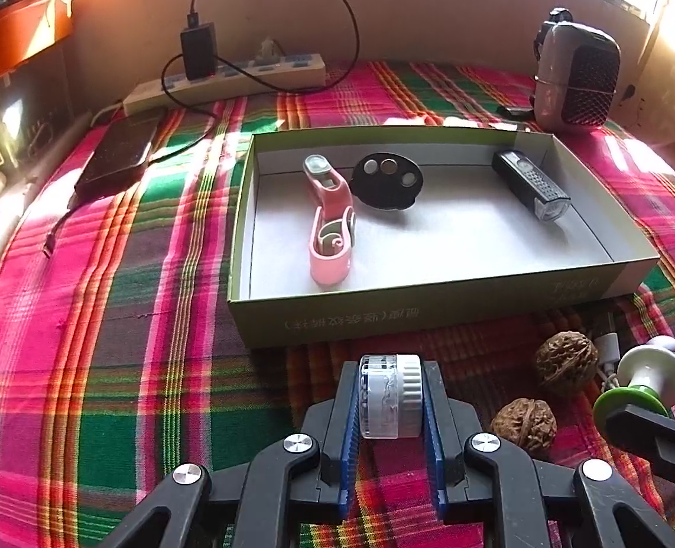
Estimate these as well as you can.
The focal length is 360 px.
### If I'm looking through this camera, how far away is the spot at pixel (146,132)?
about 31.2 cm

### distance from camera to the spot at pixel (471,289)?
about 15.1 cm

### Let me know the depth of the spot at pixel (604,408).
about 9.9 cm

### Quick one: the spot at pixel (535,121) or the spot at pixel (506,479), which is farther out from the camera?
the spot at pixel (535,121)

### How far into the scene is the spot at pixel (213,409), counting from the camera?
about 14.8 cm

